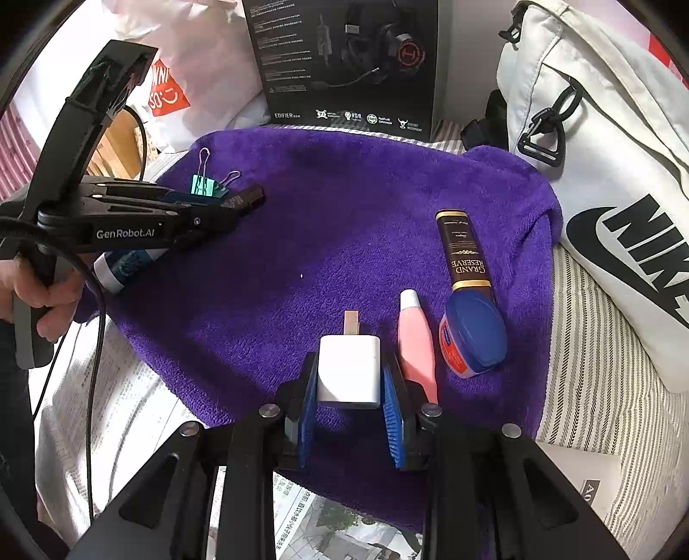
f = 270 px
From where the camera is, is the blue-lidded jar at column 474, row 336 the more distant one compared to pixel column 239, row 197? Write 1 for yes and 0 for no. 0
Please tell me whether the white plug charger at column 350, row 371 or pixel column 163, row 120 is farther from the camera. Pixel column 163, row 120.
Tell me the distance from the camera to pixel column 308, row 115. [millimetres] 265 millimeters.
the depth at pixel column 155, row 266 (millimetres)? 173 millimeters.
Please determine how far apart the blue-lidded jar at column 474, row 336 and pixel column 308, row 115 are. [millimetres] 304 millimeters.
